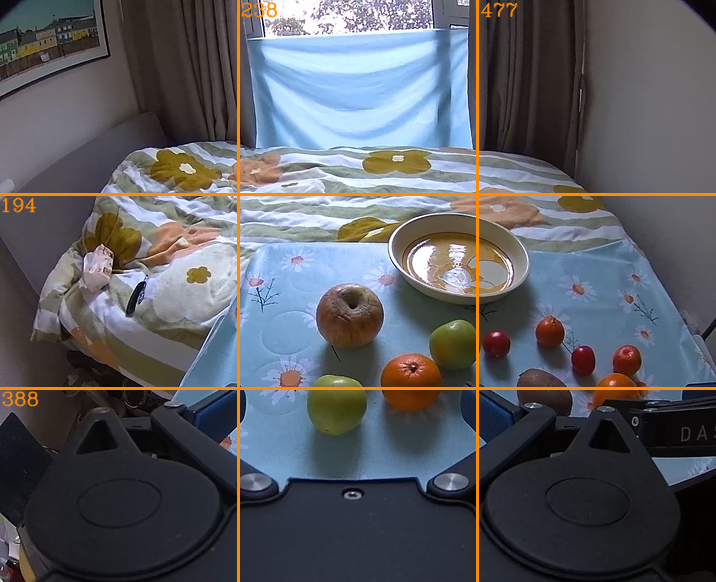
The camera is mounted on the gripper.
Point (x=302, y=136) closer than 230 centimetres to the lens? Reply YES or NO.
YES
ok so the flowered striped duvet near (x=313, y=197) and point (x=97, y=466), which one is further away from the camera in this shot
flowered striped duvet near (x=313, y=197)
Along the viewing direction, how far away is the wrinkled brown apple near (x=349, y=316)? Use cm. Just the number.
33.9
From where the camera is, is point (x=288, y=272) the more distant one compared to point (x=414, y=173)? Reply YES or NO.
NO
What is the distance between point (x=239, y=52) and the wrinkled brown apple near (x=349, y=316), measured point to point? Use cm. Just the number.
163.9
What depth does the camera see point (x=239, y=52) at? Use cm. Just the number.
120.5
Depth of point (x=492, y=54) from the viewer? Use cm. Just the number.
110.2
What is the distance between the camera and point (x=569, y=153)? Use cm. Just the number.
125.0
